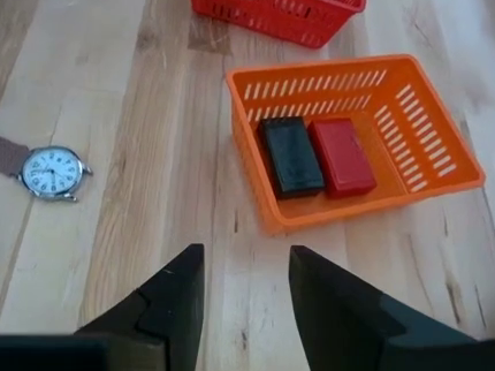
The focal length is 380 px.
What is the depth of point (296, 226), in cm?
21.3
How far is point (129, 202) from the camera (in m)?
0.26
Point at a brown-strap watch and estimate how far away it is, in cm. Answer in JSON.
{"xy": [17, 150], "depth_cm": 25.8}
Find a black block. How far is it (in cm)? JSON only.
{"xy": [291, 154], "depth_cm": 27.4}
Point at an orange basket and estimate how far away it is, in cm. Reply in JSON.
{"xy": [401, 135], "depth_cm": 29.8}
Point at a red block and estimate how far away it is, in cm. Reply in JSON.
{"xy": [341, 156], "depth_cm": 28.0}
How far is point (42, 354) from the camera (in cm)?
3.6
